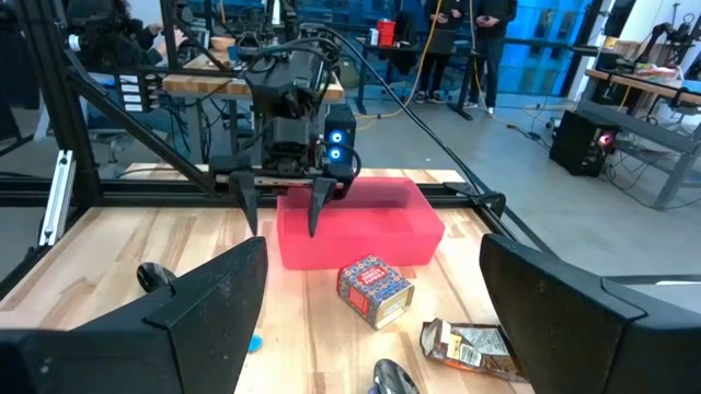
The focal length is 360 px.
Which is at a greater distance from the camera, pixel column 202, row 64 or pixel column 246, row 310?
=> Pixel column 202, row 64.
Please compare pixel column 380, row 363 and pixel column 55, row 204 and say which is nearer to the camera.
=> Pixel column 380, row 363.
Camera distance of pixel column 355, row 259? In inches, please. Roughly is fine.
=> ~21 inches.
